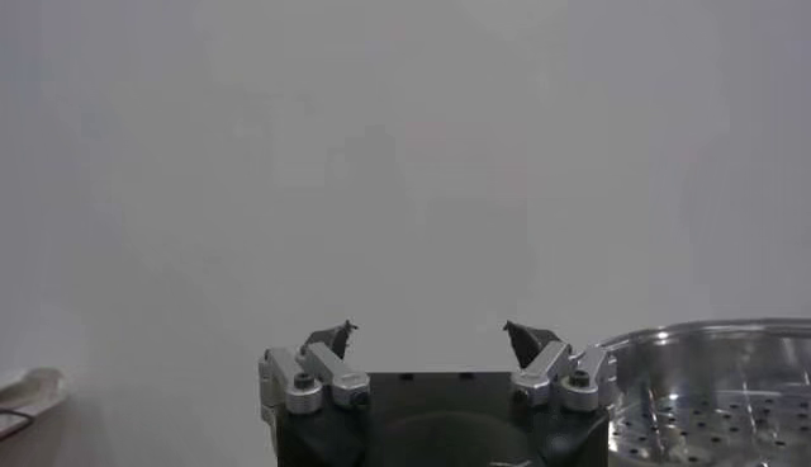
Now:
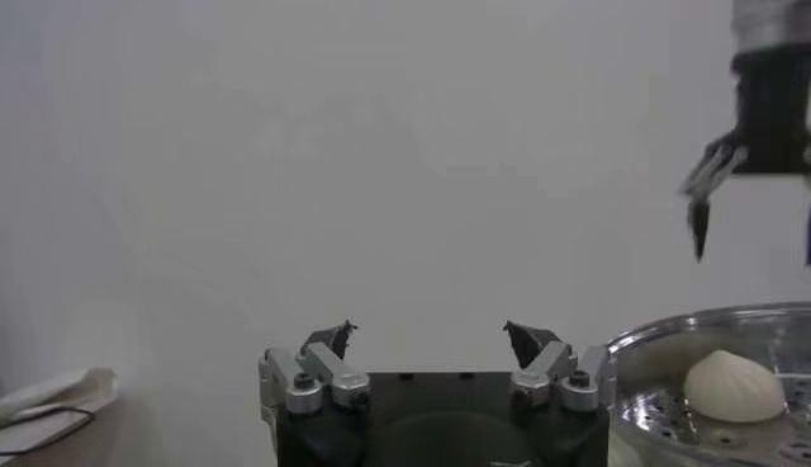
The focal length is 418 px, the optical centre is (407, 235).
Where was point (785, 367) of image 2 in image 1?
[753, 384]
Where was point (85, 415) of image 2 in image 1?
[23, 418]
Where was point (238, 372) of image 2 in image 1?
[197, 375]
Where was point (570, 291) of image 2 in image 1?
[544, 300]
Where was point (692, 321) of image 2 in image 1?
[663, 335]
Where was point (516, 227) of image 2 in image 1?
[491, 234]
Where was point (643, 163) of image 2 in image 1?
[620, 173]
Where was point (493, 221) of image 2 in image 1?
[468, 226]
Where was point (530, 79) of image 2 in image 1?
[511, 83]
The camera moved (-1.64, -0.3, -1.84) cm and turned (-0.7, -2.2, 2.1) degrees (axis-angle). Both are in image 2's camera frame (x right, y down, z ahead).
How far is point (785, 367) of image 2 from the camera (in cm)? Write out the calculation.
Match in image 1: (753, 384)
Lens distortion: small
With the camera's turn undone = (753, 384) rotated by (0.7, 2.2, -2.1) degrees = (785, 370)
Disparity in y = 370 − 367 = 3 px, too small to triangulate
Depth ≈ 42.1 cm
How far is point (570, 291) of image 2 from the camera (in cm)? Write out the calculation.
Match in image 1: (544, 300)
Lens distortion: small
With the camera's turn undone = (544, 300) rotated by (0.7, 2.2, -2.1) degrees = (564, 290)
Disparity in x = 564 − 570 = -6 px, too small to triangulate
Depth ≈ 63.7 cm
